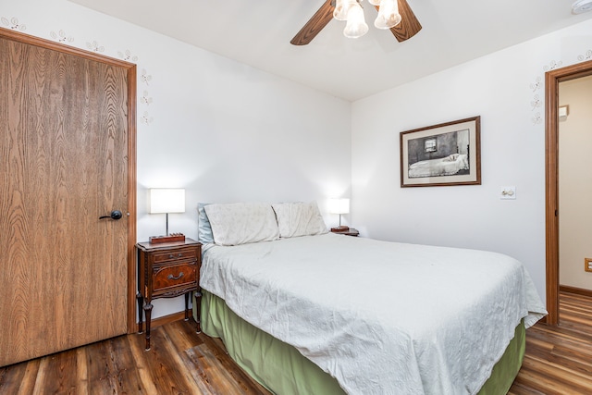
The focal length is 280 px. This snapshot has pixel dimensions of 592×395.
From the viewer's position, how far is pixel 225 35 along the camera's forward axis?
8.20ft

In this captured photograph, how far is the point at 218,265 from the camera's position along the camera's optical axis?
6.86ft

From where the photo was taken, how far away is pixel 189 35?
8.21 feet

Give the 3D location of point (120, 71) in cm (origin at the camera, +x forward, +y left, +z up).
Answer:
(229, 141, 101)

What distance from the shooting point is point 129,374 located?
178 cm

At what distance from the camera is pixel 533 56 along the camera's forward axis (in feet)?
8.37

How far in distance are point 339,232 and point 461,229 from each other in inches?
52.8

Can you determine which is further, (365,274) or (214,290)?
(214,290)

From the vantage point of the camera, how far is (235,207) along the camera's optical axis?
262 cm

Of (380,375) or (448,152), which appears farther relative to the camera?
(448,152)

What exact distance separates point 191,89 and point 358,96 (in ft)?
7.49

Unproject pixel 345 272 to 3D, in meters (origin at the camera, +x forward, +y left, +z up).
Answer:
(1.57, -0.27, -0.42)

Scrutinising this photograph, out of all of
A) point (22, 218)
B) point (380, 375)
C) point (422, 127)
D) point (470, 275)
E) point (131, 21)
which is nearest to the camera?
point (380, 375)

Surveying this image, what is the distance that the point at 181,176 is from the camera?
2580mm

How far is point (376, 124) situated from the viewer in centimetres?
384

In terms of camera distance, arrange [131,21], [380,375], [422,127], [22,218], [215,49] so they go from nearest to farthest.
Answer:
[380,375]
[22,218]
[131,21]
[215,49]
[422,127]

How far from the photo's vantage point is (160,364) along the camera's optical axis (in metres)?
1.87

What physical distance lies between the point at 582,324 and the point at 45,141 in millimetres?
4479

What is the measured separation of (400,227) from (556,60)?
2123 mm

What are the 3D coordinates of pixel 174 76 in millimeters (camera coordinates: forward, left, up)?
(2559, 1096, 1092)

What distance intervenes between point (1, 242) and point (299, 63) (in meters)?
2.83

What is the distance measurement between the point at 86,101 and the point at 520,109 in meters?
3.68
